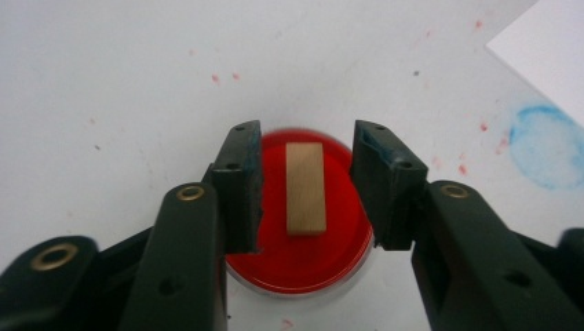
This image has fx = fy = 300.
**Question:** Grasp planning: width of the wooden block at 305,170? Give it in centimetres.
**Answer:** Best guess: 1.7 centimetres.

